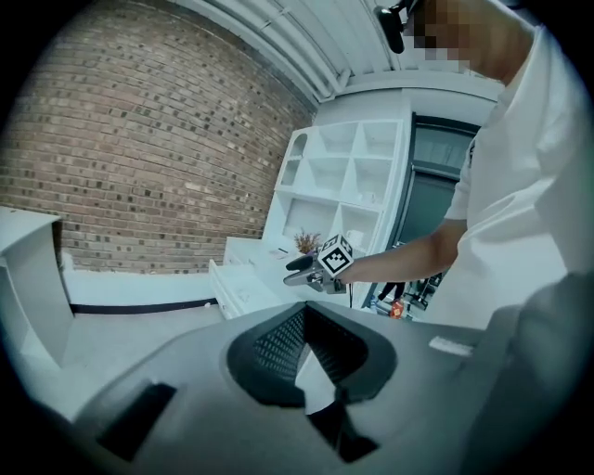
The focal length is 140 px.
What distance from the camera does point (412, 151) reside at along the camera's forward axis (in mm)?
1102

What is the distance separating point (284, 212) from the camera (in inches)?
60.14

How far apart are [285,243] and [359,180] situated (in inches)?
35.37

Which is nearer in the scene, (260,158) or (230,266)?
(230,266)

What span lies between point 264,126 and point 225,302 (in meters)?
1.503

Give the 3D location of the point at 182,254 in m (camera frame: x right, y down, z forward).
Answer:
(-1.000, 0.162, 0.983)

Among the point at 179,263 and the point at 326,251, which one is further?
the point at 179,263

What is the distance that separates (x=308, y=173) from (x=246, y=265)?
3.082 feet

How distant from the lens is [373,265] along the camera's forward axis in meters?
0.341

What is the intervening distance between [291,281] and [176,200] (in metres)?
1.099

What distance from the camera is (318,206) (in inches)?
53.93

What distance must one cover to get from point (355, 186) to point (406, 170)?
0.660m

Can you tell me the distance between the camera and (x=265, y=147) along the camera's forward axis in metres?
1.255

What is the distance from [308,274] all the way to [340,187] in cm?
101.9

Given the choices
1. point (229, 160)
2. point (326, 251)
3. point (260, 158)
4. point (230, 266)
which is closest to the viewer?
point (326, 251)

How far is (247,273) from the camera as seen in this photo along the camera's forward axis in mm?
862

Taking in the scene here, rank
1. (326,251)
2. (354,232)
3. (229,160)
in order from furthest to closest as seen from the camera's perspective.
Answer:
(229,160)
(354,232)
(326,251)

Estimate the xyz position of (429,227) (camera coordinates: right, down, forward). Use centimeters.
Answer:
(123.4, -7.6, 105.2)

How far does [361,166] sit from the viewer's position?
941 mm

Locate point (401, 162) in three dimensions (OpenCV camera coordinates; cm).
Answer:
(77.0, -55.4, 85.3)

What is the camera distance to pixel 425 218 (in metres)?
1.073

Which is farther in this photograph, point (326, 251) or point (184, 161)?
point (184, 161)

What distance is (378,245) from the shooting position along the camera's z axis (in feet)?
2.699
